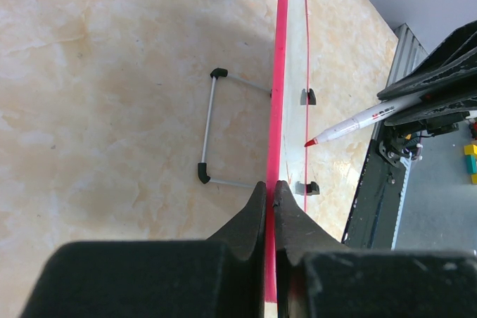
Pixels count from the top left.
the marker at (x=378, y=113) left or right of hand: Right
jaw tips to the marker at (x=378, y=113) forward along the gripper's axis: 0.055 m
